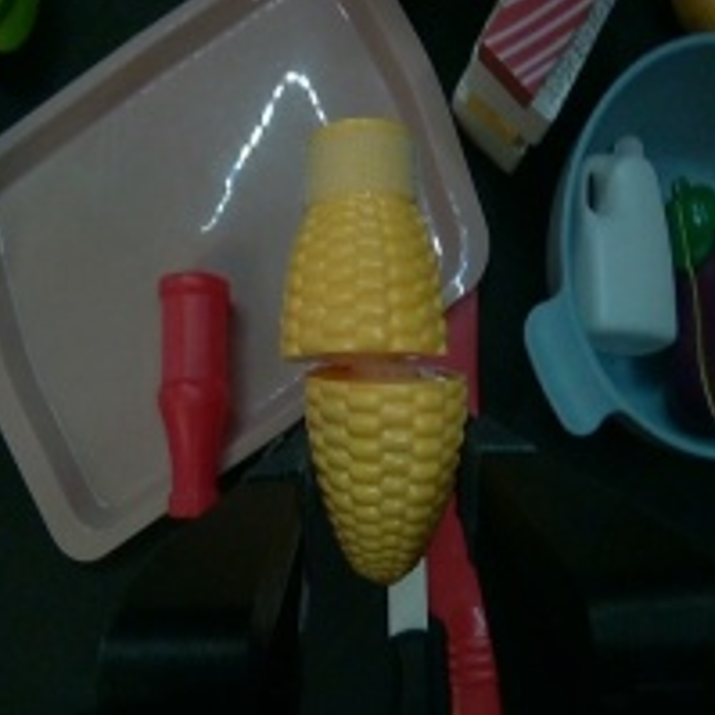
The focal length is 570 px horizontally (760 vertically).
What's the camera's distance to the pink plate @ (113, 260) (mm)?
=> 275 mm
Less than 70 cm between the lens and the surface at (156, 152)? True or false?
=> true
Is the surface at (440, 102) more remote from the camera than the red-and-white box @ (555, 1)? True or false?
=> true
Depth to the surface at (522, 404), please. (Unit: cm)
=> 26.1 cm
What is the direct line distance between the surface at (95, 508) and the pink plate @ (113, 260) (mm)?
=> 89 mm
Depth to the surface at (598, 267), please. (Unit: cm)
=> 23.3 cm
